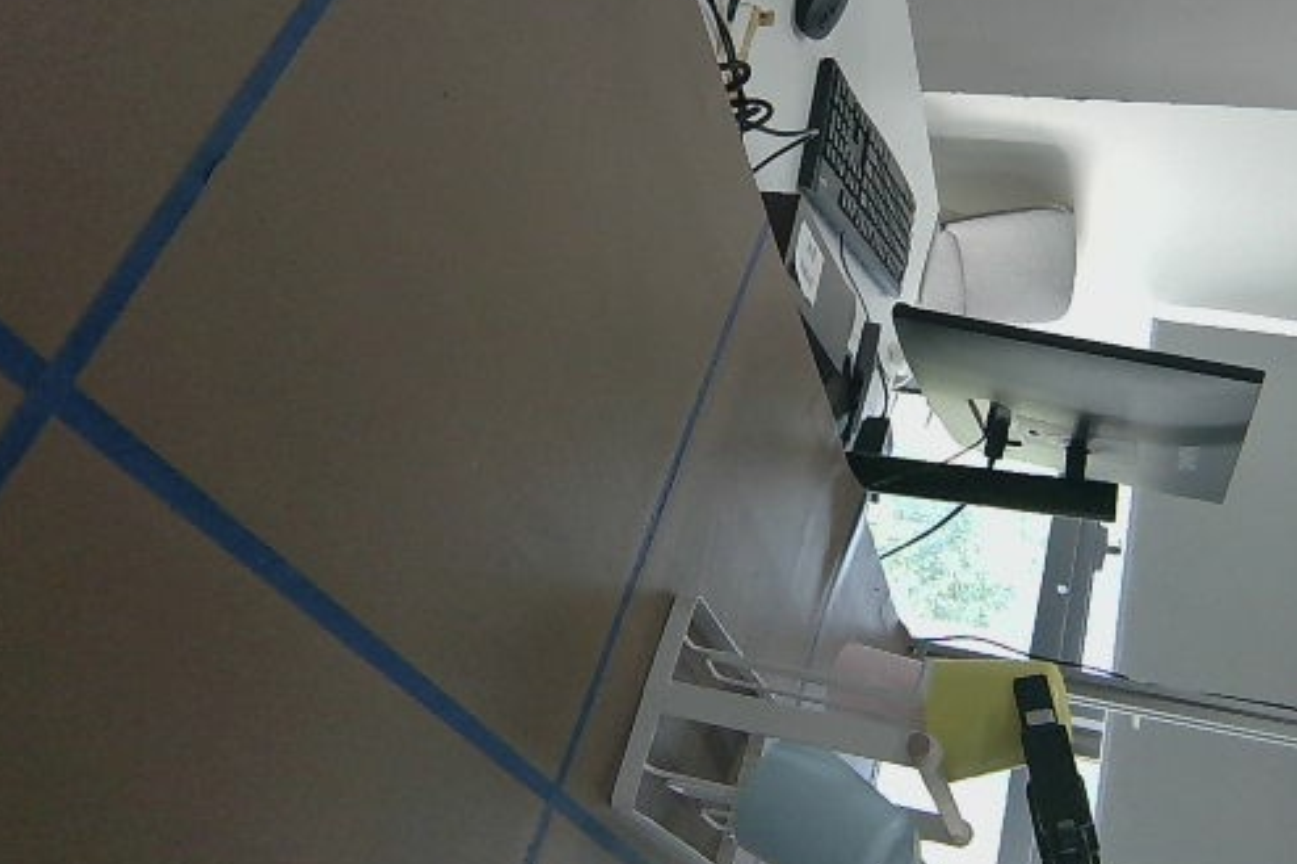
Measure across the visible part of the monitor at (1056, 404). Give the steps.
Real span ≈ 31.3 cm
Edges: (914, 378), (1242, 438)
Span in the image = √((1242 - 914)² + (438 - 378)²) = 333 px
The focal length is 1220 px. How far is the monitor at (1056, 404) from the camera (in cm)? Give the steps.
Depth = focal length × real span / span in the image = 1220 × 31.3 / 333 = 114.7 cm
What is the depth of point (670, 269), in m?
0.71
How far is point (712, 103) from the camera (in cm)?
74.2
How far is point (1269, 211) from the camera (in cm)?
247.9
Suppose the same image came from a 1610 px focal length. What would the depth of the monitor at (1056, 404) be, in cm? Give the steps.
Depth = focal length × real span / span in the image = 1610 × 31.3 / 333 = 151.3 cm
